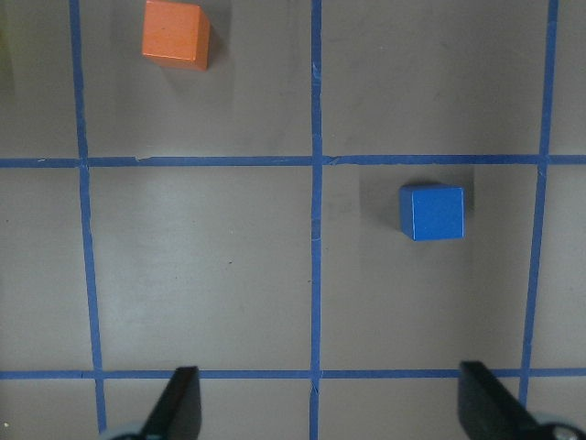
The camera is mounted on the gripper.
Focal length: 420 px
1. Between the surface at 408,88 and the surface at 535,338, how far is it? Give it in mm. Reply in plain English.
About 312 millimetres, straight-line.
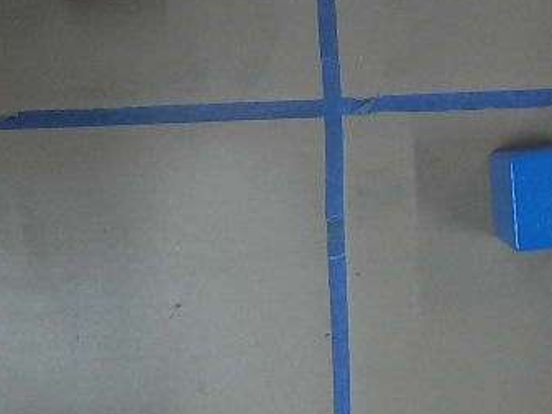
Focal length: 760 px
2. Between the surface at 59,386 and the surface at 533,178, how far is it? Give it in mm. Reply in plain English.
About 296 millimetres, straight-line.
